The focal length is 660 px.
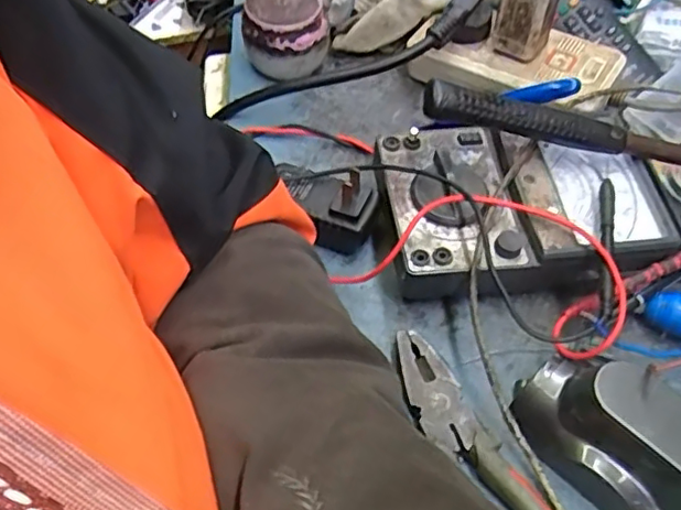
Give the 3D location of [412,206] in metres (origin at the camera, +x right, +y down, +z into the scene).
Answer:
(0.043, -0.028, 0.393)

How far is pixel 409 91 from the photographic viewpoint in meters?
0.534

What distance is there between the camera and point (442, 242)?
38.1cm

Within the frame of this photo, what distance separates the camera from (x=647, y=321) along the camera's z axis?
395 millimetres

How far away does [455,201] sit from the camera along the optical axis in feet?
1.256

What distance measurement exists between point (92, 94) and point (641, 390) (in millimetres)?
270

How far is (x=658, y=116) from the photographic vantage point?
1.528ft

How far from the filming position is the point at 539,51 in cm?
47.3

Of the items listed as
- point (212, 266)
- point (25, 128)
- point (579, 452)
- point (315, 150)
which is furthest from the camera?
point (315, 150)

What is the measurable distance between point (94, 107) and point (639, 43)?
444 mm

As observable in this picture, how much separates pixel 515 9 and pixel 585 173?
122 millimetres

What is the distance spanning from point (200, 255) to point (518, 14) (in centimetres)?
29.7

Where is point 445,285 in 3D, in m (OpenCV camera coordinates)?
(0.062, 0.018, 0.384)

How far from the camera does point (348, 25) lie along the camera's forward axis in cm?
53.4

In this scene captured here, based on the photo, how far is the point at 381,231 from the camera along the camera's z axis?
447mm

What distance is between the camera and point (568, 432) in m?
0.326

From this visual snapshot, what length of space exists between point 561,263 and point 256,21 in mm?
271

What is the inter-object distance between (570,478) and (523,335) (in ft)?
0.289

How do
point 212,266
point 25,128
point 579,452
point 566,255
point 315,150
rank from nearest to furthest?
point 25,128 < point 212,266 < point 579,452 < point 566,255 < point 315,150

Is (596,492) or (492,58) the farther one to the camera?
(492,58)

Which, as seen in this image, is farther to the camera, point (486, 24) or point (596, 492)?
point (486, 24)

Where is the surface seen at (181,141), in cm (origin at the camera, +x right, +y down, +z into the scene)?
(-6.4, -4.6, 27.6)
